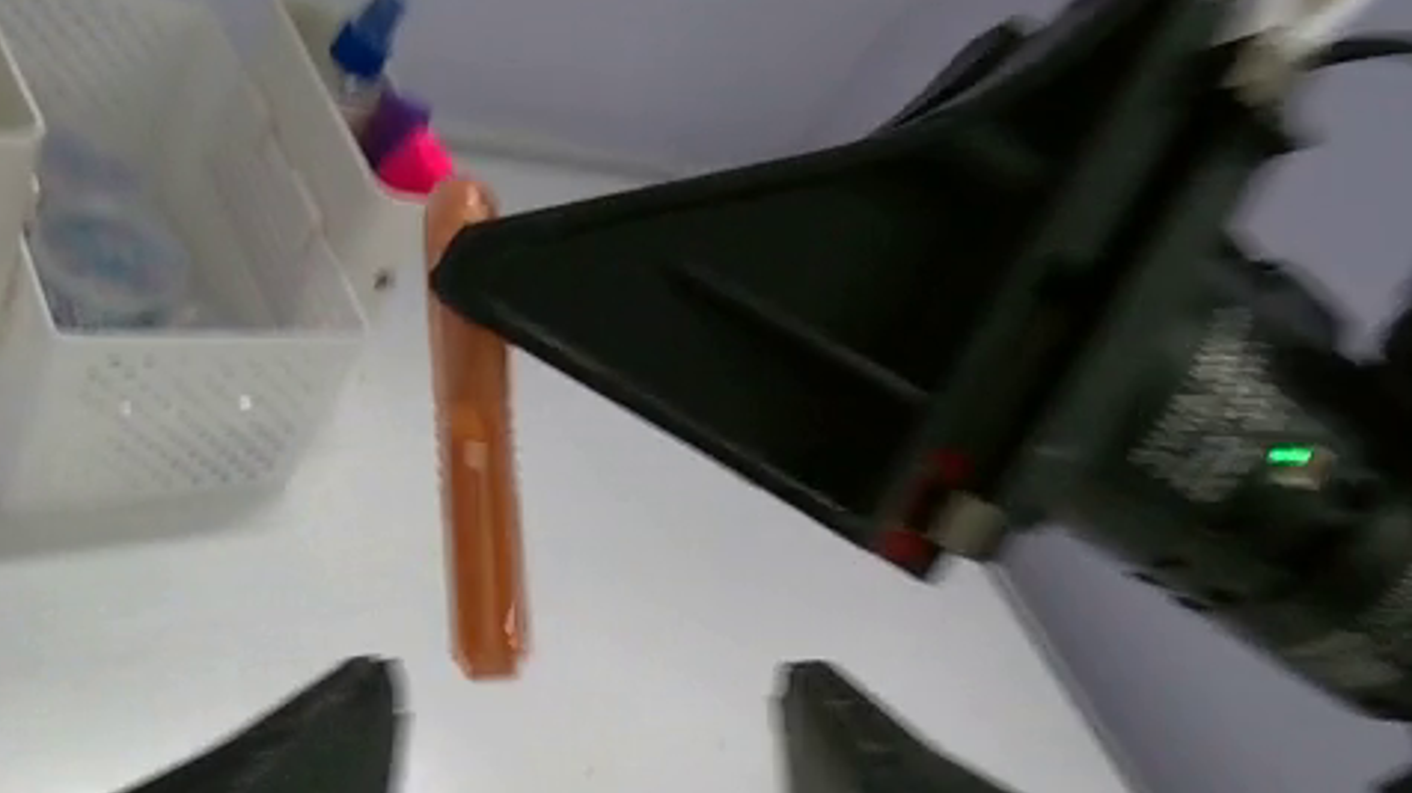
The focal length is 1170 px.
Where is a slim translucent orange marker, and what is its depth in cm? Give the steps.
Position in the image: (471, 357)
Edge pixels: (456, 173), (493, 677)
Apparent size = √((493 − 456)² + (677 − 173)²) = 505 px
Physical size ≈ 8.7 cm
Distance from the camera = focal length × physical size / apparent size = 1170 × 8.7 / 505 = 20.2 cm
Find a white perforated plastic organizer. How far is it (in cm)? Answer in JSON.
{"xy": [93, 420], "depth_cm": 41.2}
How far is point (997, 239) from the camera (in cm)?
18.5
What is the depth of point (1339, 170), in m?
0.672
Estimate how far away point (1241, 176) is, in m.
0.177
